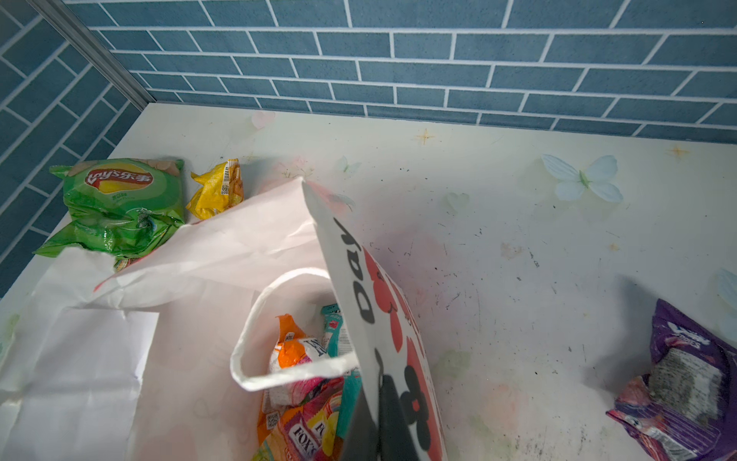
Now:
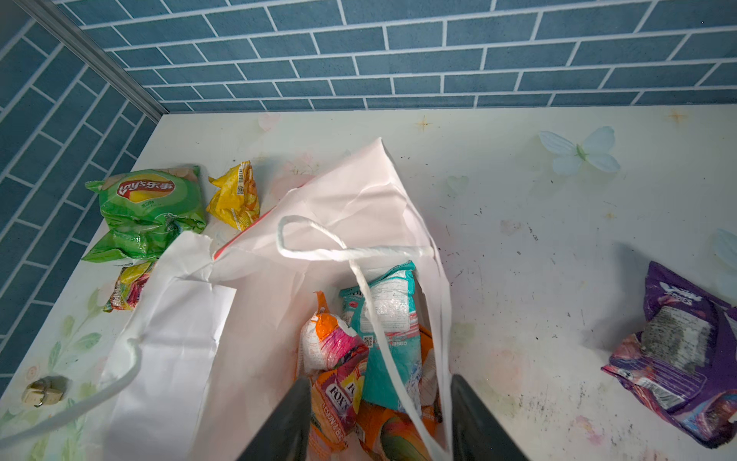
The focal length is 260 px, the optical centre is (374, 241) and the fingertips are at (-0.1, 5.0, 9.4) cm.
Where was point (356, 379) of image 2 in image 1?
[327, 417]
